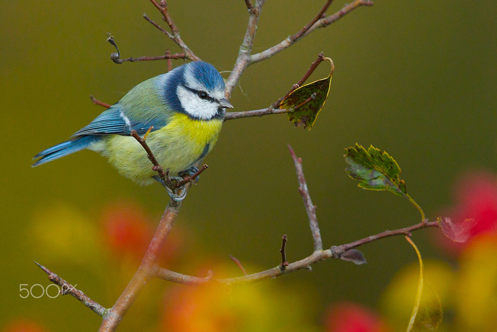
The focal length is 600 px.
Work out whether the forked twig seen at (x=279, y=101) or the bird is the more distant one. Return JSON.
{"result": "bird"}
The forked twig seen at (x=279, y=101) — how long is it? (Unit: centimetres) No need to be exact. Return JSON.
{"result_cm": 5}
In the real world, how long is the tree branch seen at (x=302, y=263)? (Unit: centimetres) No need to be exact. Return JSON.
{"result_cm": 12}
